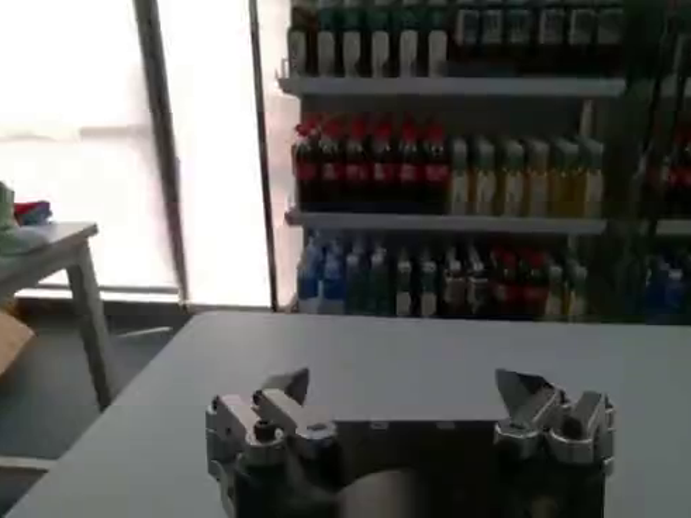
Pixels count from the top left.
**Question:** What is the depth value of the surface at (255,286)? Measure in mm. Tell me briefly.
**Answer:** The estimated depth of the surface at (255,286) from the camera is 2177 millimetres.

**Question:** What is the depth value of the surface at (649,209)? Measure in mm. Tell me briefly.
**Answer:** The estimated depth of the surface at (649,209) from the camera is 1096 millimetres.

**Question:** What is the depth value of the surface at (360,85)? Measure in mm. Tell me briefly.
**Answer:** The estimated depth of the surface at (360,85) from the camera is 1211 millimetres.

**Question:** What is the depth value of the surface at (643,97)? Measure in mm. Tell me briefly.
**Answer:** The estimated depth of the surface at (643,97) from the camera is 1052 millimetres.

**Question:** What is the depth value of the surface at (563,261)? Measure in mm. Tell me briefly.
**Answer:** The estimated depth of the surface at (563,261) from the camera is 1358 millimetres.

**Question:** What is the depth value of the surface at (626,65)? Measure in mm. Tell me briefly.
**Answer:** The estimated depth of the surface at (626,65) from the camera is 1130 millimetres.

